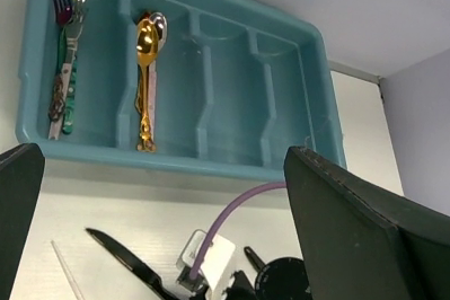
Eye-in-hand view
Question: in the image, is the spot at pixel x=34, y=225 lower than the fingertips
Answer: Yes

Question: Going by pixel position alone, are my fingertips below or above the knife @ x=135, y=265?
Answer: Above

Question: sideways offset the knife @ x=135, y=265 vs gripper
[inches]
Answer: Left 2.0 in

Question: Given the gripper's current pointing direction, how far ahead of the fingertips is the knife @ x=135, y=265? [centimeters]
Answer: 11.0 cm

